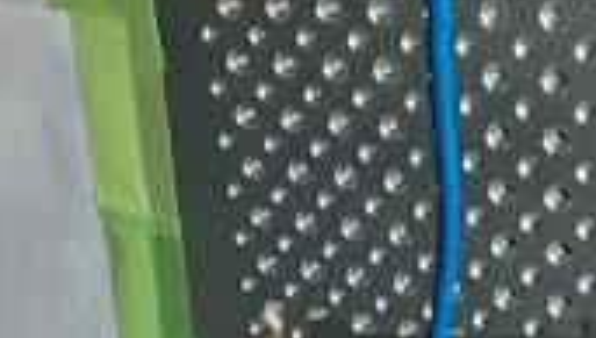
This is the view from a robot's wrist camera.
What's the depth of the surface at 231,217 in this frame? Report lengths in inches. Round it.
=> 16
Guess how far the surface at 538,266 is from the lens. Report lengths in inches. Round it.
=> 14
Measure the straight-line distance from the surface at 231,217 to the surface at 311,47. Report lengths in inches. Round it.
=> 3
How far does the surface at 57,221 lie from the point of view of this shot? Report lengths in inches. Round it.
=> 19
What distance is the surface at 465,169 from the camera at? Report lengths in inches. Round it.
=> 14
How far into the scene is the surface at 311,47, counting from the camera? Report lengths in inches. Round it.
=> 15
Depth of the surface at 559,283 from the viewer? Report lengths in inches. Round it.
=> 14
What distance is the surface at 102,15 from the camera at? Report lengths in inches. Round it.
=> 16
